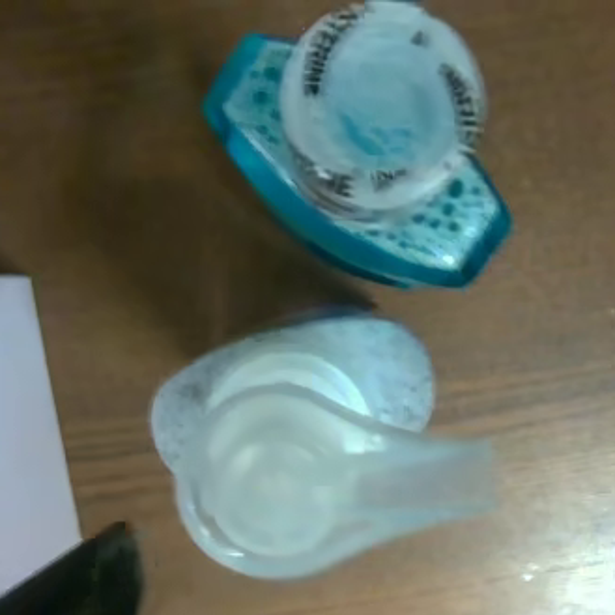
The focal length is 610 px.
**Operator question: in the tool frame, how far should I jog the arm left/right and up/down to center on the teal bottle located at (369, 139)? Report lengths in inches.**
0.1 in right, then 2.4 in up.

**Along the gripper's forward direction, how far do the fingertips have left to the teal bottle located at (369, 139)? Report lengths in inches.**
0.9 in.

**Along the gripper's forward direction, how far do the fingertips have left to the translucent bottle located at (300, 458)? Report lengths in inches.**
0.7 in.

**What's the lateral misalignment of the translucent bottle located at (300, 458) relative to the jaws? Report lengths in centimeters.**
1.1 cm left.

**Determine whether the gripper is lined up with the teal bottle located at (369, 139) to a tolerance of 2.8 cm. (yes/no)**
No.

